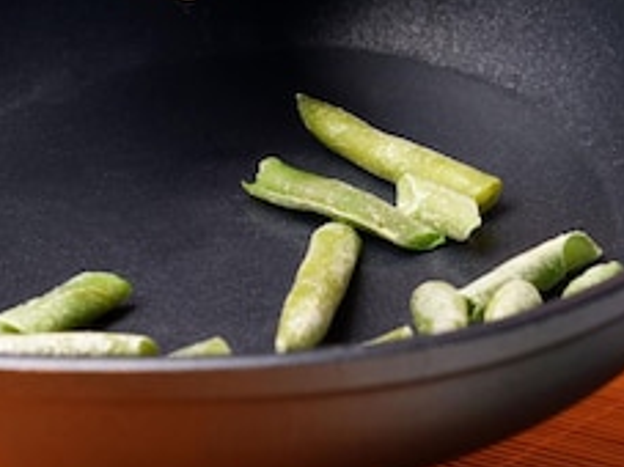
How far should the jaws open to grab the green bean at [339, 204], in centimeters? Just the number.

0.9

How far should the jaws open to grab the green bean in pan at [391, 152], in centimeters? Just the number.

1.0

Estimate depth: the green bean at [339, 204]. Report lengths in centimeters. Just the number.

71.7

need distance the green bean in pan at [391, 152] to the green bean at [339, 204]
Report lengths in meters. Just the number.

0.026

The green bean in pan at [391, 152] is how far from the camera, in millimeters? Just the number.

737

